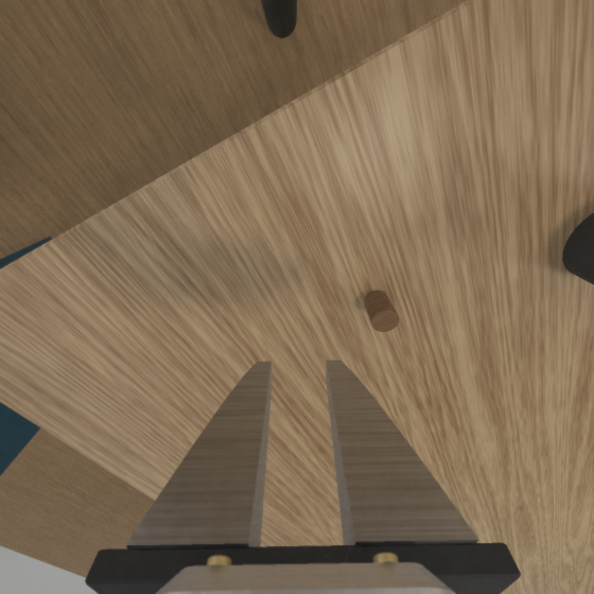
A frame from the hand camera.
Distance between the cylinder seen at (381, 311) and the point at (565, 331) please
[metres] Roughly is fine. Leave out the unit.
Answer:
0.18
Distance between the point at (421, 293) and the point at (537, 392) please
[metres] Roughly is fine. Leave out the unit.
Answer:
0.19
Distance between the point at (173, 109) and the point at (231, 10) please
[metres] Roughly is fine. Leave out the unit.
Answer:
0.33
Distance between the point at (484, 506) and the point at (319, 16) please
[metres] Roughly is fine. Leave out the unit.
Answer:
1.22
